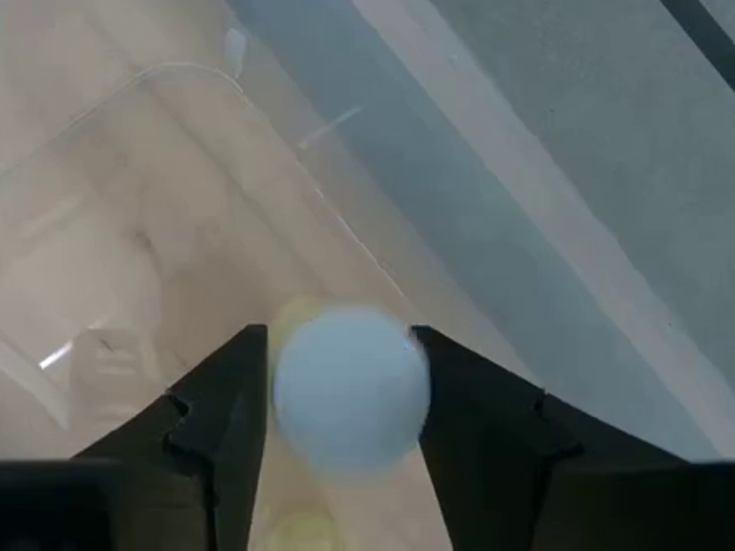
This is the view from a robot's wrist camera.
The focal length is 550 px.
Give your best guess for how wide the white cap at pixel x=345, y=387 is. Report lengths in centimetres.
2.6 cm
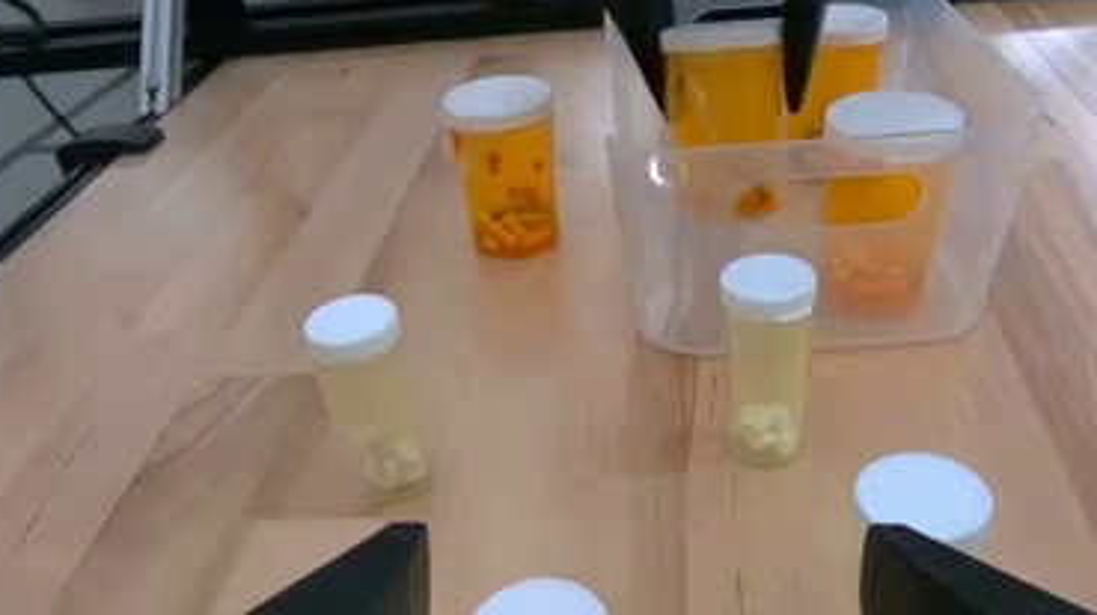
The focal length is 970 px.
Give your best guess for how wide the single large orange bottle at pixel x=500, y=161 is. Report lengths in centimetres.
3.7 cm
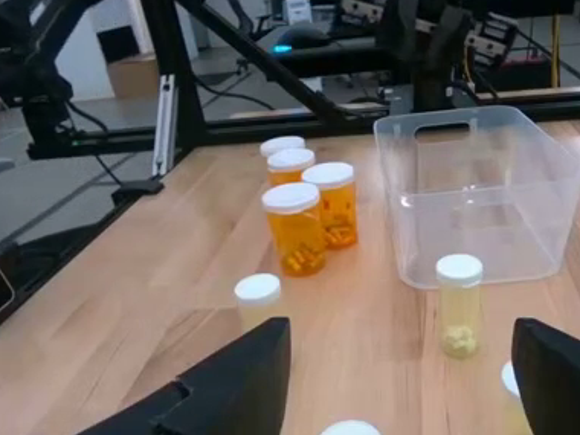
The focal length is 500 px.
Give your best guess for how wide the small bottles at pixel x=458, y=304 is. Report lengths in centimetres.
2.3 cm
